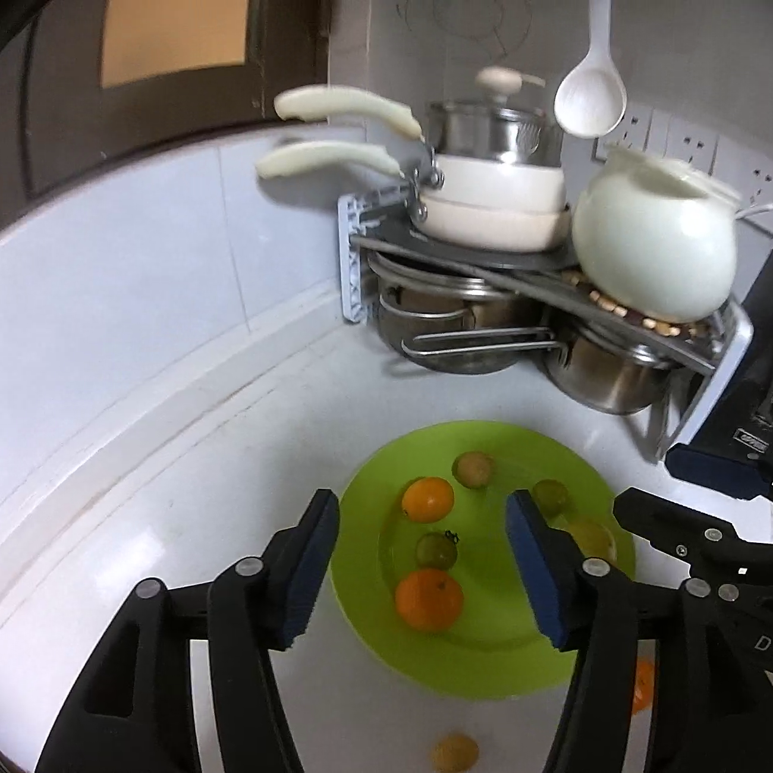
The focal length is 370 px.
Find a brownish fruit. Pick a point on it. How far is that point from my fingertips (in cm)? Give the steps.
Where the fingertips would meet: at (422, 500), depth: about 13.1 cm
Brownish fruit: at (473, 470), depth: about 26.9 cm
Ahead = object depth - fingertip depth = 26.9 - 13.1 = 13.8 cm
Right of the fingertips: about 3.8 cm
Down from the fingertips: about 1.4 cm
Distance = sqrt(ahead^2 + right^2 + down^2) = sqrt(13.8^2 + 3.8^2 + 1.4^2) = 14.4 cm
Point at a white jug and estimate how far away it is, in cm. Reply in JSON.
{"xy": [653, 250], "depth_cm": 20.5}
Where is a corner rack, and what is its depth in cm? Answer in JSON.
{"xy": [355, 268], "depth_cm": 39.2}
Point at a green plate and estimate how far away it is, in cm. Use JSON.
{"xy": [546, 654], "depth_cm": 17.8}
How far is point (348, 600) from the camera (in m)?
0.197
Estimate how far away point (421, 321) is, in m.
0.342
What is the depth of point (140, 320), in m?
0.239
